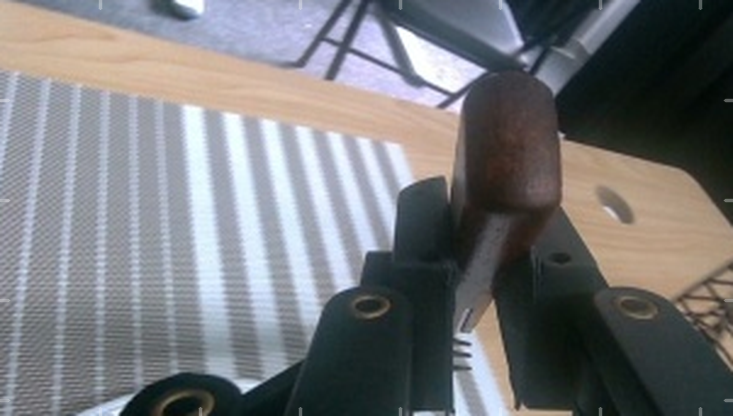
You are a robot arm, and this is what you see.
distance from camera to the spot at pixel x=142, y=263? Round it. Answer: around 24 cm
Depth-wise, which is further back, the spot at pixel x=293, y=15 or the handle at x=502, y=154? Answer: the spot at pixel x=293, y=15
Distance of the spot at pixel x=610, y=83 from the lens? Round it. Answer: around 146 cm
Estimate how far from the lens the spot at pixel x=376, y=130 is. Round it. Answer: around 38 cm
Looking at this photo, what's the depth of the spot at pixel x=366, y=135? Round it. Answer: around 38 cm
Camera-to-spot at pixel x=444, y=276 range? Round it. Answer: around 8 cm
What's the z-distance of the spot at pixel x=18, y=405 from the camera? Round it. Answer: around 19 cm
